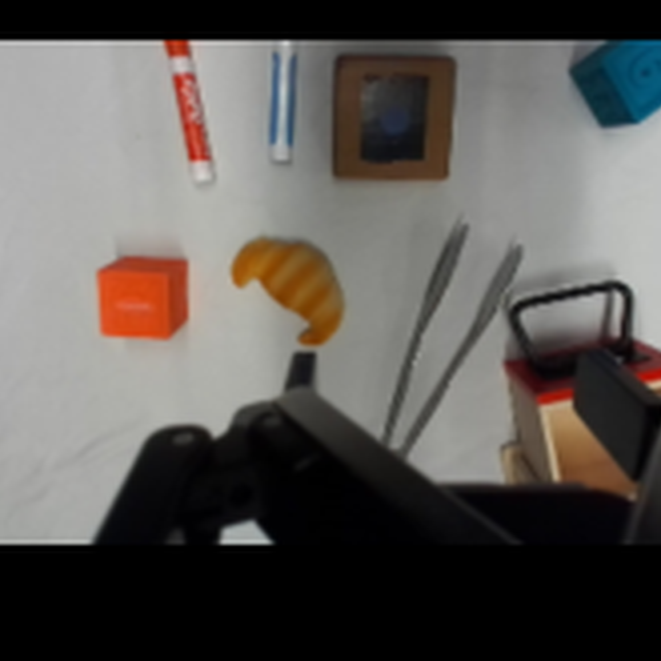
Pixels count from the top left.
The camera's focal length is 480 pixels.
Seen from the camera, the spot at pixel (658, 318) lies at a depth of 44 cm.
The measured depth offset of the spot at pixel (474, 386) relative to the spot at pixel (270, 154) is 8 cm.
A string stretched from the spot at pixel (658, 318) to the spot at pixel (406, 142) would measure 29 cm.
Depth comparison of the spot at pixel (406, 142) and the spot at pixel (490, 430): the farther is the spot at pixel (490, 430).
